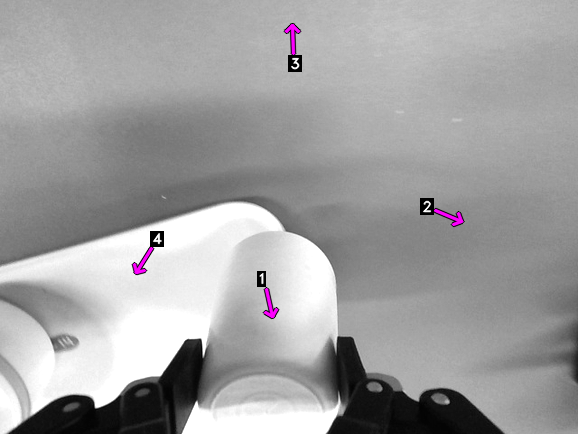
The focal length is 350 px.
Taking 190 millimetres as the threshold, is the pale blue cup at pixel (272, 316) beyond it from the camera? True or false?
False
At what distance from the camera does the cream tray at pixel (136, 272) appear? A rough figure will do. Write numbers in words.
Two hundred fifty-eight millimetres
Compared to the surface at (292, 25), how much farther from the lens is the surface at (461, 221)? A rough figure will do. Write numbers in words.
Forty-nine millimetres
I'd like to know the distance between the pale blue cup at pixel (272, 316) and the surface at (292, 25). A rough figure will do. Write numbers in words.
One hundred sixty-five millimetres
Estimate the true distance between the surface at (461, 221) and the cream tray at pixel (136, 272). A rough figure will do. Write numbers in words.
Two hundred forty millimetres
